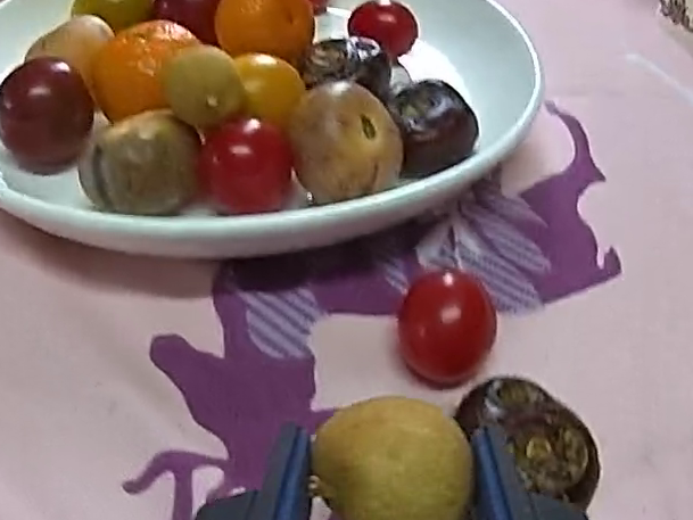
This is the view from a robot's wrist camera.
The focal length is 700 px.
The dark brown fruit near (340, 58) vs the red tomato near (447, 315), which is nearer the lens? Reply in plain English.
The dark brown fruit near (340, 58) and the red tomato near (447, 315) differ in depth, and the closer of them is the red tomato.
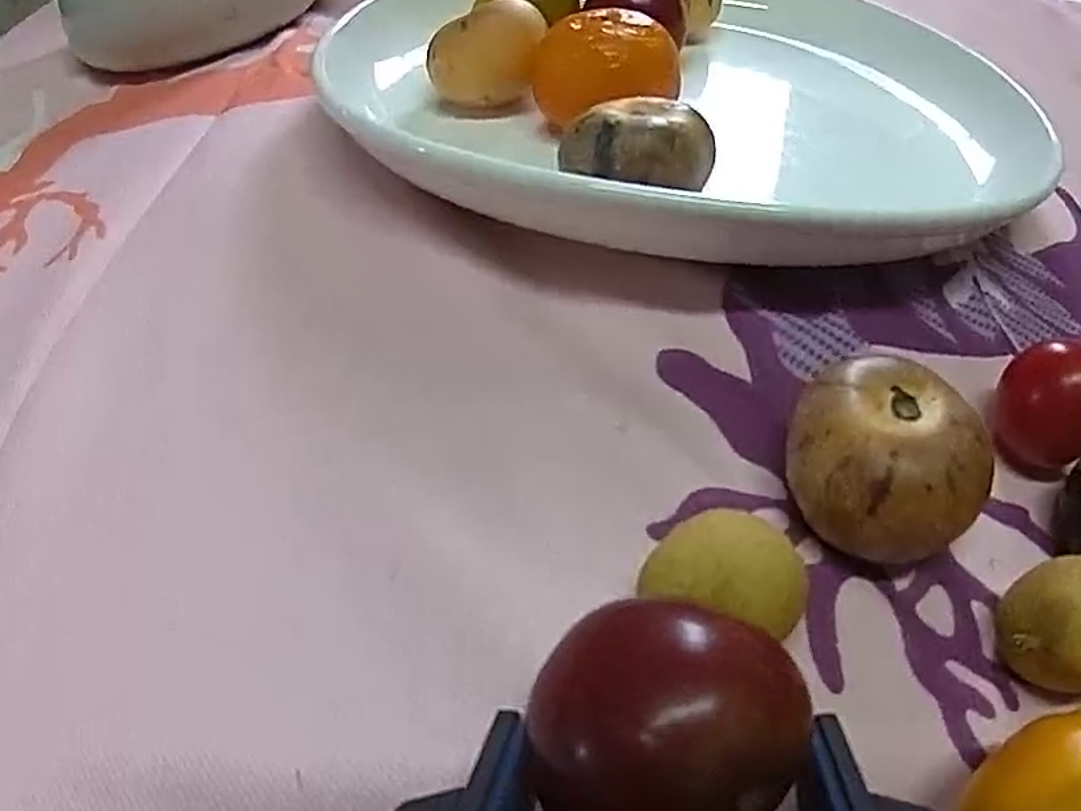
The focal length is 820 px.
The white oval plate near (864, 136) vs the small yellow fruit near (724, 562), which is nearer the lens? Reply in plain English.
The white oval plate near (864, 136) and the small yellow fruit near (724, 562) differ in depth, and the closer of them is the small yellow fruit.
